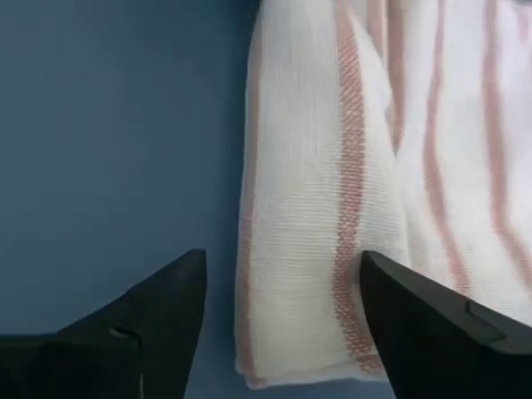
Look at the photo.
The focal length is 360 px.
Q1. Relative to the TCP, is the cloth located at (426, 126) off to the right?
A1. Yep

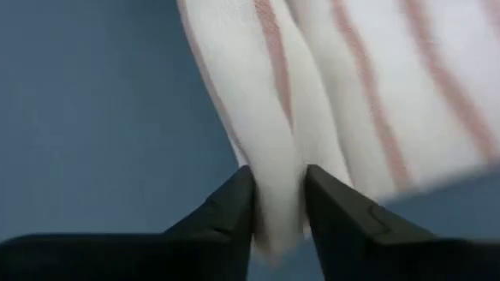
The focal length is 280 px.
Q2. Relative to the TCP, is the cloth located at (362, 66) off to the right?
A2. Yep

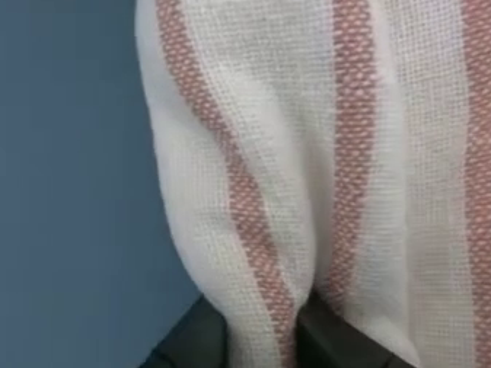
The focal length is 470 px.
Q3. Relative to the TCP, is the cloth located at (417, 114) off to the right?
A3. Yep

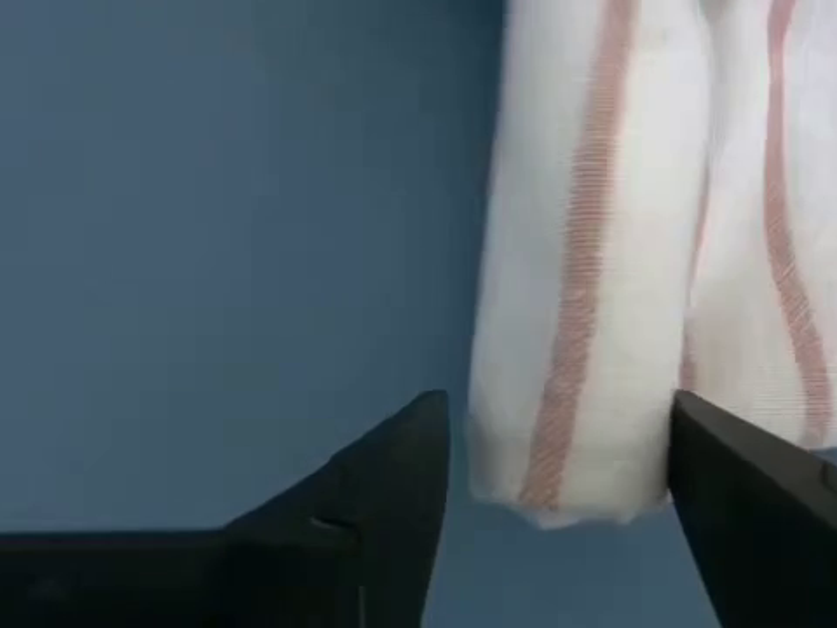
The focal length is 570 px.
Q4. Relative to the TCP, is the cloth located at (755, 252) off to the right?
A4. Yep

